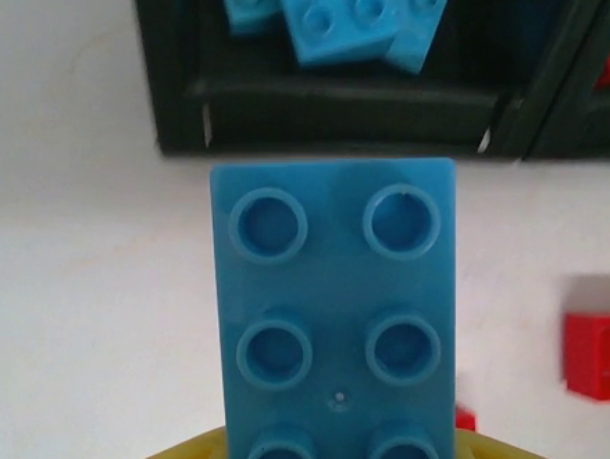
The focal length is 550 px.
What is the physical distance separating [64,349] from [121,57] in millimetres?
104

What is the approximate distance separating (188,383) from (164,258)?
4.6 cm

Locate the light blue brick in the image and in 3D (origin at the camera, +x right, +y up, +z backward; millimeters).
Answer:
(334, 328), at (4, -13, -70)

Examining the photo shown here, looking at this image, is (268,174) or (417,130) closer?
(268,174)

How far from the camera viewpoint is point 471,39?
0.200 metres

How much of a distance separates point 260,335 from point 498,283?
0.540 feet

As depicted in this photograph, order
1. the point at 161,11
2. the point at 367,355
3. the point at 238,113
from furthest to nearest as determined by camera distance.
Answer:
the point at 238,113 → the point at 161,11 → the point at 367,355

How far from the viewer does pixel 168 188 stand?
0.200m

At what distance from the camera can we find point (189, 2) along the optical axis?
0.563 feet

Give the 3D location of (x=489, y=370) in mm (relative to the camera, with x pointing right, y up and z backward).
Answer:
(73, -56, -210)

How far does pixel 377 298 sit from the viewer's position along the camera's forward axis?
0.226 ft

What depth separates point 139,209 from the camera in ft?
0.649

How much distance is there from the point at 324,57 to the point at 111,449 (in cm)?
15.1

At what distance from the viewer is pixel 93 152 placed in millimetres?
197

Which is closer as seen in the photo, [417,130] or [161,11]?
[161,11]

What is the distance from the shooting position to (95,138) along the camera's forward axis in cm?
19.8

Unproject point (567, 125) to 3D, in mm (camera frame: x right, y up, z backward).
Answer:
(86, 34, -175)

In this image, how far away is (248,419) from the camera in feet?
0.233
